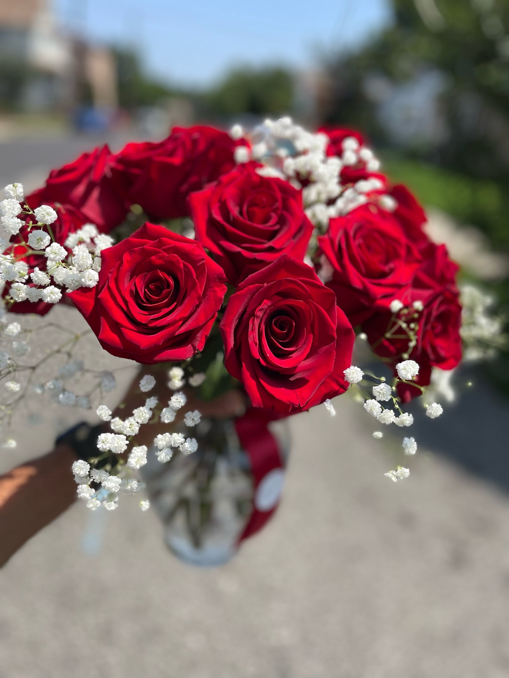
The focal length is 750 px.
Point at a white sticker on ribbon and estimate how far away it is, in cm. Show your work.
Location: (269, 490)
Edge pixels: (260, 510), (279, 468)
Size in the image = √((279 - 260)² + (510 - 468)²) = 46 px
True size ≈ 4.4 cm
Distance from the camera = focal length · true size / size in the image = 750 · 4.4 / 46 = 71.7 cm
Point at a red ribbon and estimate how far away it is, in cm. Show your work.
Location: (258, 460)
Edge pixels: (258, 407), (259, 529)
Size in the image = √((259 - 258)² + (529 - 407)²) = 122 px
True size ≈ 11.0 cm
Distance from the camera = focal length · true size / size in the image = 750 · 11.0 / 122 = 67.6 cm
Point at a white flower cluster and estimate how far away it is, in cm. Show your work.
Location: (314, 168)
Edge pixels: (231, 129), (396, 207)
Size in the image = √((396 - 231)² + (207 - 129)²) = 183 px
True size ≈ 14.6 cm
Distance from the camera = focal length · true size / size in the image = 750 · 14.6 / 183 = 59.8 cm
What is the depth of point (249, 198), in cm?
53.0
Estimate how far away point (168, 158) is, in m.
0.55
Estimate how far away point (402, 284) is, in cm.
54.3
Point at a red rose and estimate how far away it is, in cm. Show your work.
Location: (153, 297)
Edge pixels: (93, 329), (214, 263)
Size in the image = √((214 - 93)² + (329 - 263)²) = 138 px
True size ≈ 8.9 cm
Distance from the camera = focal length · true size / size in the image = 750 · 8.9 / 138 = 48.4 cm
